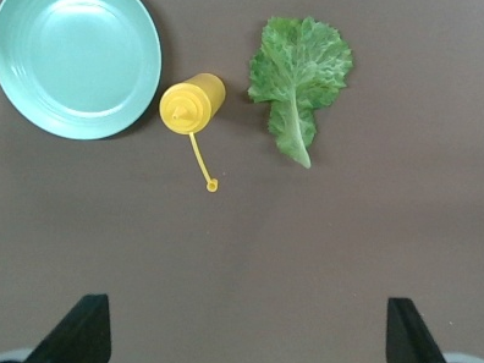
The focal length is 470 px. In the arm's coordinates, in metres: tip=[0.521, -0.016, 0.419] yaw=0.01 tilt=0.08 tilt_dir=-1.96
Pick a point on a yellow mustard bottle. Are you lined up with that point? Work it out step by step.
Yellow mustard bottle: at (191, 104)
Where the gripper would land: (282, 121)
Error right in the image ≈ -0.079 m
Error up in the image ≈ 0.038 m
Image right, in the arm's axes = (cos(yaw), sin(yaw)) = (cos(0.01), sin(0.01)) = (1.000, 0.010)
Image up, in the arm's axes = (-sin(yaw), cos(yaw)) = (-0.010, 1.000)
Move = error right · image right + error up · image up = -0.079 · (1.000, 0.010) + 0.038 · (-0.010, 1.000) = (-0.079, 0.037) m
New position = tip + move = (0.521, -0.016) + (-0.079, 0.037) = (0.442, 0.021) m
Distance to move = √((-0.079)² + 0.037²) = 0.087 m
Lined up (within 0.02 m)? 0.087 ≥ 0.02, so no
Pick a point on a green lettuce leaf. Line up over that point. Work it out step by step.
Green lettuce leaf: at (298, 73)
Where the gripper would land: (282, 121)
Error right in the image ≈ 0.019 m
Error up in the image ≈ 0.056 m
Image right, in the arm's axes = (cos(yaw), sin(yaw)) = (cos(0.01), sin(0.01)) = (1.000, 0.010)
Image up, in the arm's axes = (-sin(yaw), cos(yaw)) = (-0.010, 1.000)
Move = error right · image right + error up · image up = 0.019 · (1.000, 0.010) + 0.056 · (-0.010, 1.000) = (0.018, 0.056) m
New position = tip + move = (0.521, -0.016) + (0.018, 0.056) = (0.539, 0.040) m
Distance to move = √(0.018² + 0.056²) = 0.059 m
Lined up before moving (within 0.02 m)? 0.059 ≥ 0.02, so no
